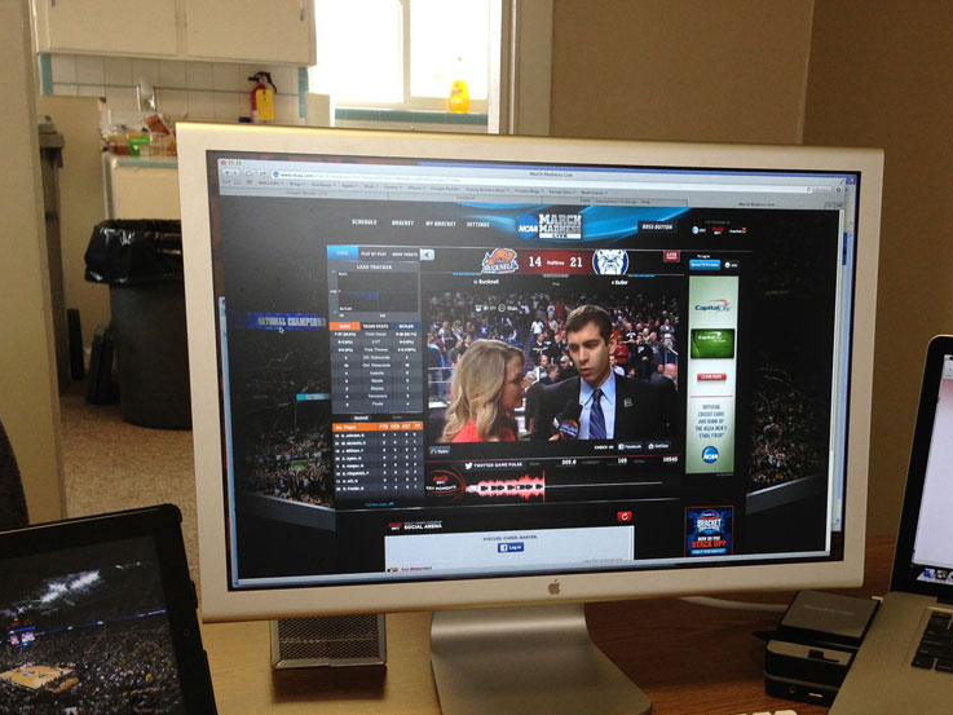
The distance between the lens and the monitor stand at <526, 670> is 149.0cm.
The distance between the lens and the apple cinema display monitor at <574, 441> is 141.9cm.
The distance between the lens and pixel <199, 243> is 131.0cm.
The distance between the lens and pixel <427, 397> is 137.6cm.
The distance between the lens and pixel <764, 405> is 145.5cm.
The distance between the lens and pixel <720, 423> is 144.8cm.
